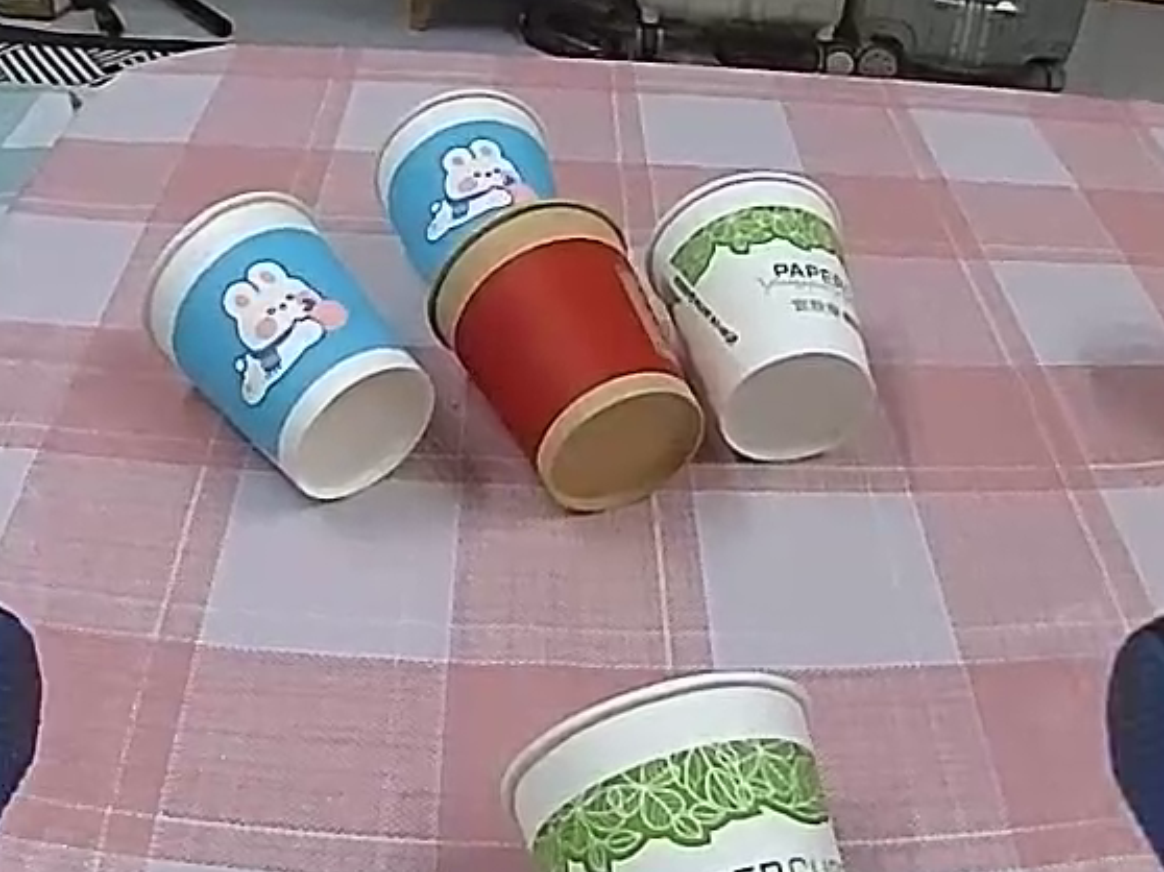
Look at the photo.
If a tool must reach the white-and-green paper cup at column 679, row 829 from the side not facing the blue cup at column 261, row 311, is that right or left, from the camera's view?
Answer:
right
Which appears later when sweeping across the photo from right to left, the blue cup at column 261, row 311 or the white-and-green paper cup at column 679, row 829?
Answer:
the blue cup
